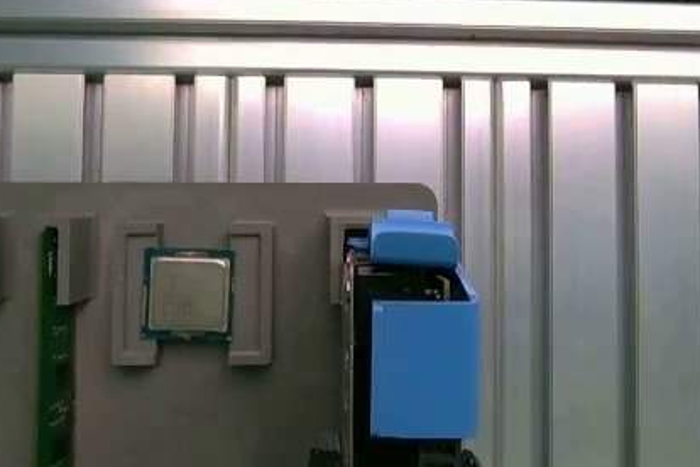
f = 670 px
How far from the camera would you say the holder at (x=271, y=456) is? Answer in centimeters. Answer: 28.3cm
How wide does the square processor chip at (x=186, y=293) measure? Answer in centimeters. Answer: 3.5cm
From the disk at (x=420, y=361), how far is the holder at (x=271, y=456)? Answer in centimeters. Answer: 18.1cm
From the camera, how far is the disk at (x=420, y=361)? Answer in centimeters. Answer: 12.7cm
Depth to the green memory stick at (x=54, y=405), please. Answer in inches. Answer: 10.4in
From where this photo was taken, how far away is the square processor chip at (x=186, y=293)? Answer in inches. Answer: 10.7in
